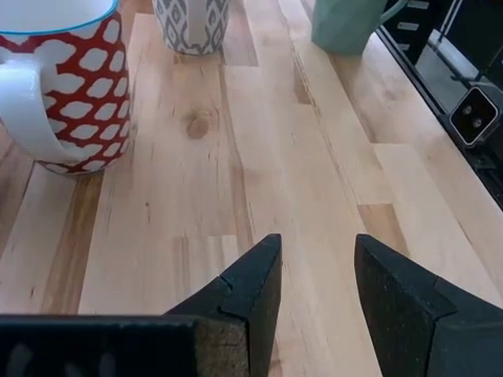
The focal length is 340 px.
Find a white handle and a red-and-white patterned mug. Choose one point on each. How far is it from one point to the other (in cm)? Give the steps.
White handle: at (16, 74), depth ≈ 14.8 cm
Red-and-white patterned mug: at (40, 47), depth ≈ 15.6 cm
Gap in the image plane ≈ 1.6 cm
Depth gap = 15.6 - 14.8 = 0.8 cm
Total distance = √(gap in the image plane² + depth gap²) = √(1.6² + 0.8²) = 1.8 cm
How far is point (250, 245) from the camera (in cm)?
22.2
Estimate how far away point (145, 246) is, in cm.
20.7
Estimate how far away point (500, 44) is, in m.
2.317
